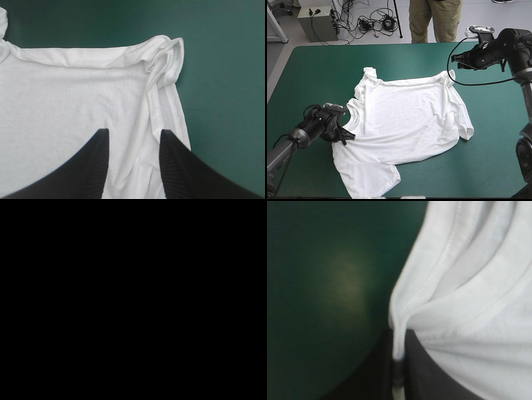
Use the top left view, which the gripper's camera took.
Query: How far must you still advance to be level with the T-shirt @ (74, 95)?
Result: 24.9 cm
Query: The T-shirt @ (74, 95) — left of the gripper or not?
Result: yes
